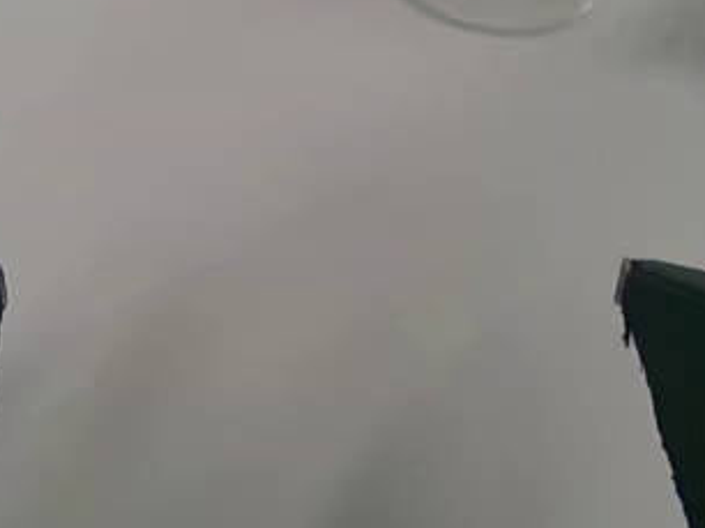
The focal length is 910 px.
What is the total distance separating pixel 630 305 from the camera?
0.10 meters

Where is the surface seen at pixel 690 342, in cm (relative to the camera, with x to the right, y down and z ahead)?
(3.2, 0.7, 9.2)

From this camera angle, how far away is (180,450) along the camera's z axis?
5.41 inches

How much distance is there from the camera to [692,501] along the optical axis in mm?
91

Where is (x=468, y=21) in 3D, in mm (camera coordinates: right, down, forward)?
(28, -60, 226)

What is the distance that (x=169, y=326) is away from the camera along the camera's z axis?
0.485 feet

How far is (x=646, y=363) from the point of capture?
10.1 cm

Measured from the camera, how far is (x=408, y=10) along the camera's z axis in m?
0.22

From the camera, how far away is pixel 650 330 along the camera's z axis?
0.329ft

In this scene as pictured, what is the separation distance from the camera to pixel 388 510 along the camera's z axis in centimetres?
14.7

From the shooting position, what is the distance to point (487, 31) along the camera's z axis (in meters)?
0.23
